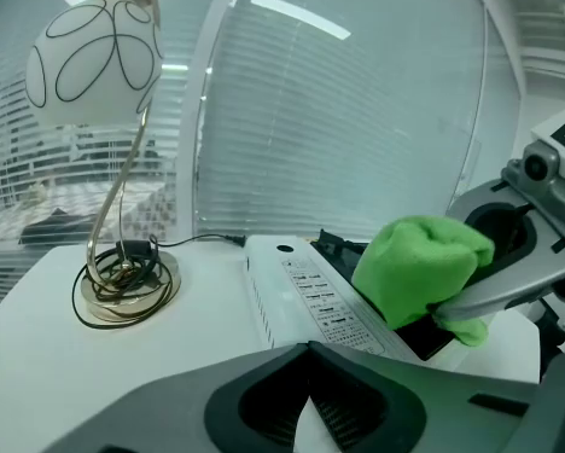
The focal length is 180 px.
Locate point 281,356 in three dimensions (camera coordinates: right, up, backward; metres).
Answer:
(-0.002, -0.068, -0.081)

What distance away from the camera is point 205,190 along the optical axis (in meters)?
0.406

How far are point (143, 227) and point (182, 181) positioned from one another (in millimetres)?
140

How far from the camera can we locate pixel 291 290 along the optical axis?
160mm

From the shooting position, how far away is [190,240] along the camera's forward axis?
15.81 inches

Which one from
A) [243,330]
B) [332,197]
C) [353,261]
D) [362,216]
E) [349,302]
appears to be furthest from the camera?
[362,216]

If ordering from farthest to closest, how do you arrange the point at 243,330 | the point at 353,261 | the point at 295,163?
1. the point at 295,163
2. the point at 353,261
3. the point at 243,330

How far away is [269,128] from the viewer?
400 millimetres

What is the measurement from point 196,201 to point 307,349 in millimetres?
393

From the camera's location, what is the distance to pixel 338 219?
21.46 inches

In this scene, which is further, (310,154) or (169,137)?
(310,154)

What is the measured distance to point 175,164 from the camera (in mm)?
345

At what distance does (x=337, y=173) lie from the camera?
19.19 inches

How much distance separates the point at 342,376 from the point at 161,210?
16.96 inches

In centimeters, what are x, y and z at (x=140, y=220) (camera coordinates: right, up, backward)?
(-31.2, 2.2, -35.6)

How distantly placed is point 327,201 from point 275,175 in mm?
167

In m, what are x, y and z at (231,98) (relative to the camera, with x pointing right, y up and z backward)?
(-0.111, 0.272, -0.352)

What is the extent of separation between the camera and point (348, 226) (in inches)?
22.29

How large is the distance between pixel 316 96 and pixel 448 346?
1.692 ft

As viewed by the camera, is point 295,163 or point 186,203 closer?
point 186,203

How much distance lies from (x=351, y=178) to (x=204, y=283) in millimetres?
462

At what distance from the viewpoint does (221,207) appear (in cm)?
43.0

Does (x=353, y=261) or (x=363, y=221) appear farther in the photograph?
(x=363, y=221)
